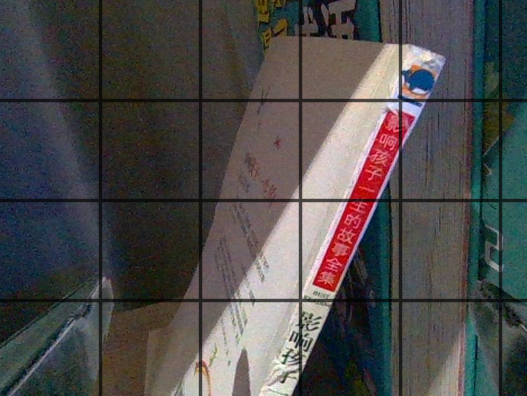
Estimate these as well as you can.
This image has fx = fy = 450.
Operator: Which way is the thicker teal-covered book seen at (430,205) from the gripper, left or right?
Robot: right
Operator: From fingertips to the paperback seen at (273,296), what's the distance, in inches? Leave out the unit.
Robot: 1.1
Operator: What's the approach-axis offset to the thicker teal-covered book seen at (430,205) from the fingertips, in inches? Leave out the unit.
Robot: 2.3
